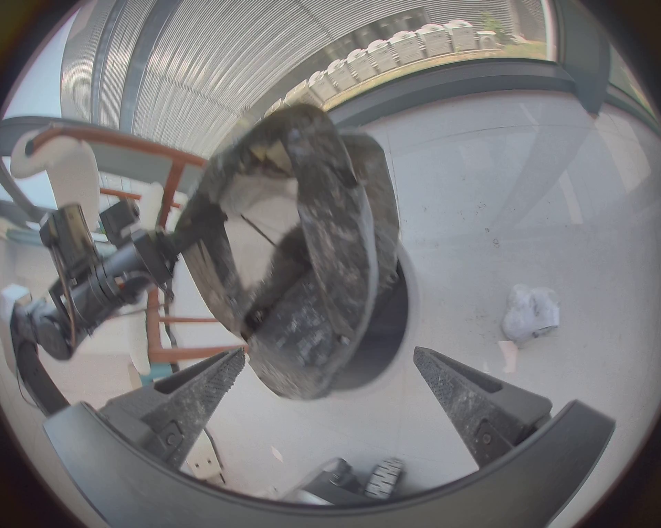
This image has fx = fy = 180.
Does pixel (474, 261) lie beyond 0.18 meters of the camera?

Yes.

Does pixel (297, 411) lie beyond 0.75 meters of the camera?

No.

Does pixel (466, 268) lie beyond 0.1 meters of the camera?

Yes.

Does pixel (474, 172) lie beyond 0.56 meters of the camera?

No.

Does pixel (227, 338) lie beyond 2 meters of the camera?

No.

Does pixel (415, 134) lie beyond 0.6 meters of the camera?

No.

